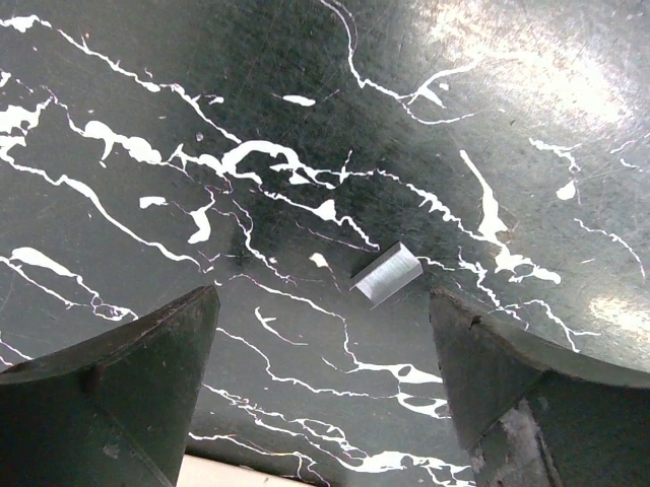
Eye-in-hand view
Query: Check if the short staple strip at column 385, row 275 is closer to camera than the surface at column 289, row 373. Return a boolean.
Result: True
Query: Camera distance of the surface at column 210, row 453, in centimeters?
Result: The range from the camera to the surface at column 210, row 453 is 21.6 cm.
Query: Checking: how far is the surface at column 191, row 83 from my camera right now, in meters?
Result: The camera sees the surface at column 191, row 83 at a depth of 0.131 m.
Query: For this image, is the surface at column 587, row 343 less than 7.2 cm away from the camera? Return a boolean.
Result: False
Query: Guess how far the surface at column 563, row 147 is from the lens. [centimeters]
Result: The camera sees the surface at column 563, row 147 at a depth of 12.8 cm.
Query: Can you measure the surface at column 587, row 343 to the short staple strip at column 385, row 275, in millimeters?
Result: In the real scene, the surface at column 587, row 343 and the short staple strip at column 385, row 275 are separated by 88 mm, point to point.
